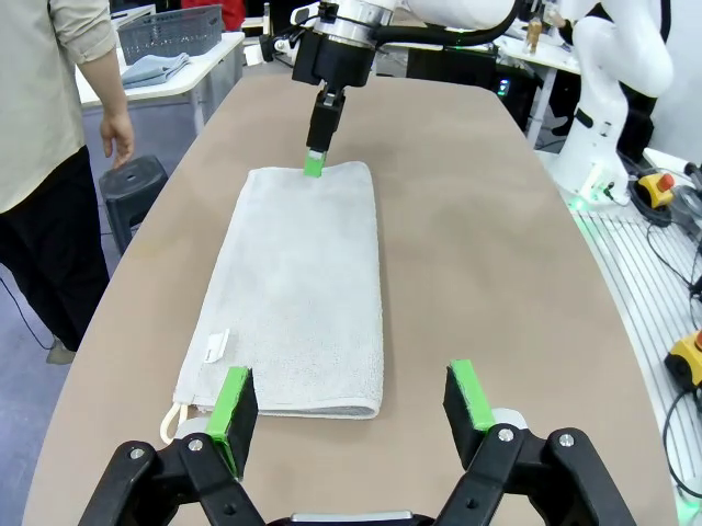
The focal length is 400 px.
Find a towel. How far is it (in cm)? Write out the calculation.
Location: (302, 285)
Opposite edges: (209, 284), (380, 291)
Span in pixels = sqrt((380 - 209)^2 + (291 - 284)^2) = 171 px
Physical span ≈ 18.0 cm
Depth = focal length * physical span / span in pixels = 400 * 18.0 / 171 = 42.1 cm
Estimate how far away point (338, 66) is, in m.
0.416
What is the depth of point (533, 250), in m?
0.465
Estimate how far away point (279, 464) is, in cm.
28.4
